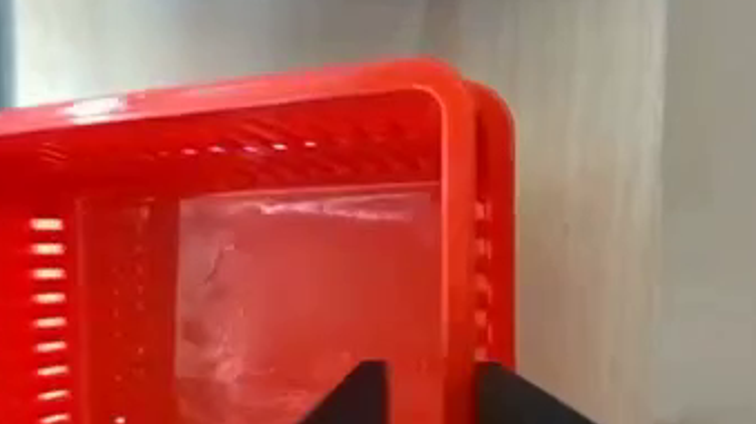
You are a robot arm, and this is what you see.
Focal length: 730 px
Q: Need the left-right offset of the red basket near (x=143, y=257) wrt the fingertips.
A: left: 7 cm
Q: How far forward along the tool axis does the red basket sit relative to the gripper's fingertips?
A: 10 cm
